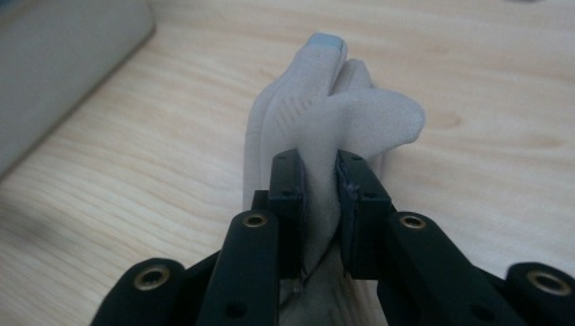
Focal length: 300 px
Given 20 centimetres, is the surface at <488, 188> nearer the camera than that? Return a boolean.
True
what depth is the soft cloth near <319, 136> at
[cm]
10.3 centimetres.
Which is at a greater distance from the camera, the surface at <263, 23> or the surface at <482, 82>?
The surface at <263, 23>.
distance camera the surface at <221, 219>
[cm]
16.1 centimetres.
